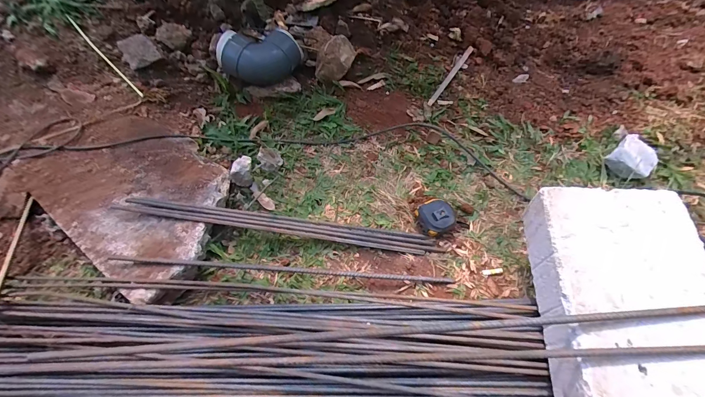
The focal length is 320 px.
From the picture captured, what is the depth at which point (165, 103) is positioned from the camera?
1037mm

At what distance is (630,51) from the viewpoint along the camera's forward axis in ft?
3.517

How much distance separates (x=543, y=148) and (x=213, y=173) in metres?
0.856

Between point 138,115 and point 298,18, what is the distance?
634 mm

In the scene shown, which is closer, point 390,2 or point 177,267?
point 177,267

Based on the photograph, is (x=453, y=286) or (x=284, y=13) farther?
(x=284, y=13)

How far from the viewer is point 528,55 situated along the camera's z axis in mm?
1072

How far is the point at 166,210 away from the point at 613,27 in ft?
5.240

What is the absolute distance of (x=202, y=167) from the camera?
811 millimetres

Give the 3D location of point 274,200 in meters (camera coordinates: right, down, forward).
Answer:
(-0.201, 0.004, 0.825)

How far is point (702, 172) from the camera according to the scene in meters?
0.770

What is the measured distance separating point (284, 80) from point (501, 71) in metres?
0.711

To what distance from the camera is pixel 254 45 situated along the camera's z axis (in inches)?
38.88

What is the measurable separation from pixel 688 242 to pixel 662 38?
3.508 ft

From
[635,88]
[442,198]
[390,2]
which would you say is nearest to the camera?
[442,198]

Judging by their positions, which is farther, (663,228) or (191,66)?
(191,66)

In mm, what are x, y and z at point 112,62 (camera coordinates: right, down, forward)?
(-797, -451, 1054)

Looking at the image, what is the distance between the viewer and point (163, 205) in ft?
2.380

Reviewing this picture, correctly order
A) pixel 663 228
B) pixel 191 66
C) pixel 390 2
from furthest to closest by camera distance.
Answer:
1. pixel 390 2
2. pixel 191 66
3. pixel 663 228

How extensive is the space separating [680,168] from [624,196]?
469 millimetres

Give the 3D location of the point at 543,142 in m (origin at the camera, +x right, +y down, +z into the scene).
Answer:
(0.507, -0.149, 0.851)

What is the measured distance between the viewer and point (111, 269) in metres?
0.647

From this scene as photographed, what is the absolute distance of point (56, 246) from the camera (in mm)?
783
